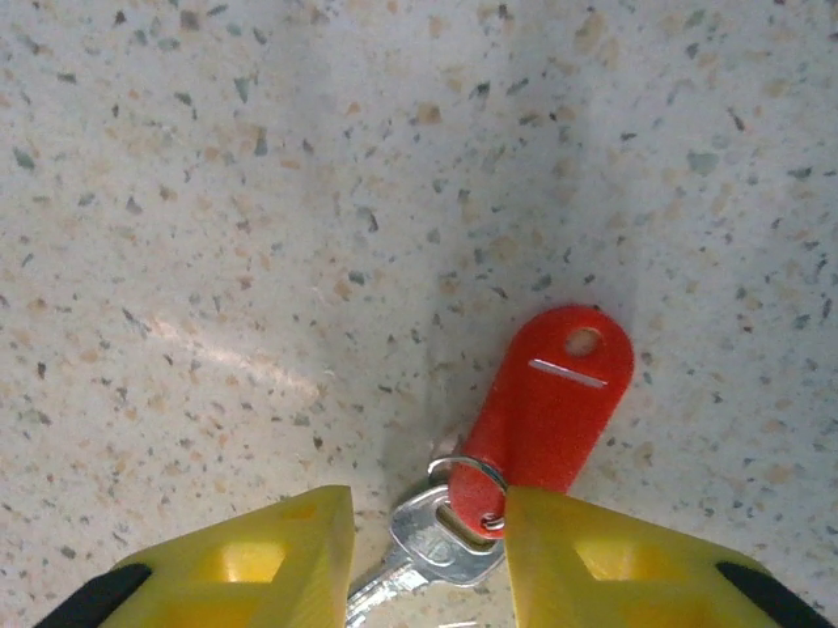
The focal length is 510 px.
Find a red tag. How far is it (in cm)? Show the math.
Position in the image: (555, 393)
Endpoints: (488, 394), (590, 452)
Apparent size = √((590 − 488)² + (452 − 394)²) = 117 px
Real size ≈ 2.1 cm
Distance from the camera = focal length × real size ÷ apparent size = 510 × 2.1 ÷ 117 = 9.2 cm
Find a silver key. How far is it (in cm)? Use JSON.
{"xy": [426, 542], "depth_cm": 10.6}
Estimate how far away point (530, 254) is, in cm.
8.6
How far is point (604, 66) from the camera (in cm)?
7.5
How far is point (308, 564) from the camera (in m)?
0.064
